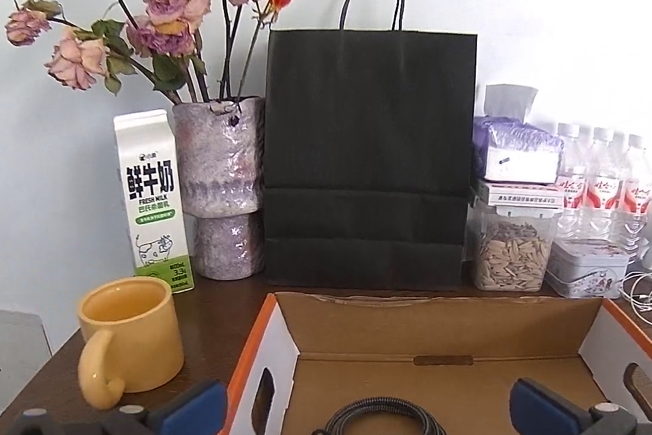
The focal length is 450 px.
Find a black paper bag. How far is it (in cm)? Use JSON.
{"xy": [367, 161], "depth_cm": 52.3}
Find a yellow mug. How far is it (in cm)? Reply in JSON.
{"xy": [132, 352], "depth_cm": 33.9}
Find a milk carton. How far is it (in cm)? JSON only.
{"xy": [145, 137], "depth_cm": 46.2}
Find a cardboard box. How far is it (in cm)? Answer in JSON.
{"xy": [314, 354], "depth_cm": 41.9}
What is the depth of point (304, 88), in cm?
49.5
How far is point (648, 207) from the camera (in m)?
0.602
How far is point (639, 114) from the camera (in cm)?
58.3
